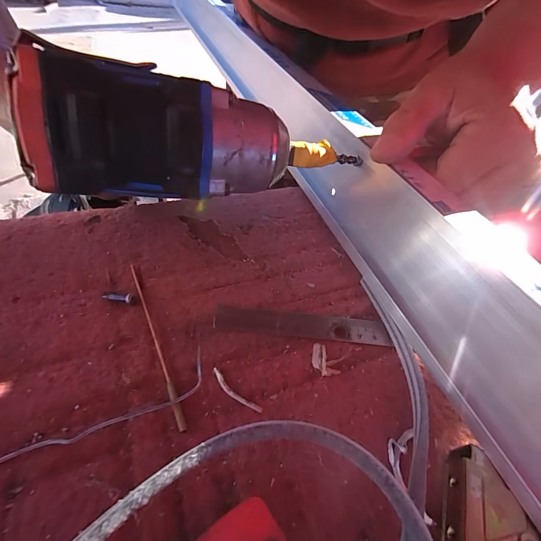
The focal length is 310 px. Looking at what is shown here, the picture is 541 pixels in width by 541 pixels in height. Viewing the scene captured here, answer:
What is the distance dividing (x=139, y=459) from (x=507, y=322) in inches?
6.87

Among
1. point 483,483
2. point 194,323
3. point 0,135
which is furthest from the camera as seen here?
point 0,135

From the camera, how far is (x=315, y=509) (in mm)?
133

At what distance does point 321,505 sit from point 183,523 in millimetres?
59

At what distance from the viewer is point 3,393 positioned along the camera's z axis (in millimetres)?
144

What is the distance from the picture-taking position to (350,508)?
0.136 metres

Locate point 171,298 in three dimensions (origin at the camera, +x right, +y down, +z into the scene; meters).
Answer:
(-0.062, 0.018, 0.192)

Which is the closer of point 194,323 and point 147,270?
point 194,323

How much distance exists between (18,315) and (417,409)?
21.7 centimetres

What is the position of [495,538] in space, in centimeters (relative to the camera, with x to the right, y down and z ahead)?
(8.9, 10.6, 12.2)

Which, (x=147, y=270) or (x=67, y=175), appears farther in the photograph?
(x=147, y=270)

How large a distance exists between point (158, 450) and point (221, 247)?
131mm

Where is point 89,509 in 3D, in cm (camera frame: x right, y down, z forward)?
(-7.2, 9.5, 12.2)

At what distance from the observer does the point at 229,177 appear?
0.166 meters

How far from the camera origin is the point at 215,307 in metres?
0.191

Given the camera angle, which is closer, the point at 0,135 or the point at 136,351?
the point at 136,351

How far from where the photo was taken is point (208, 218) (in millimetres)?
240

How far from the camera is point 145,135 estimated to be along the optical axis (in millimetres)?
141

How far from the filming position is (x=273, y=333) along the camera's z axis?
18.6cm

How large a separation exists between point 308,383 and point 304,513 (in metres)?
0.056

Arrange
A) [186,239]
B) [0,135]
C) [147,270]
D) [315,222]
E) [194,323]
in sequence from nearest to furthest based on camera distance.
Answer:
1. [194,323]
2. [147,270]
3. [186,239]
4. [315,222]
5. [0,135]

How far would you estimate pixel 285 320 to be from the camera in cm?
19.3

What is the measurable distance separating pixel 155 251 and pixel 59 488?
0.444 feet
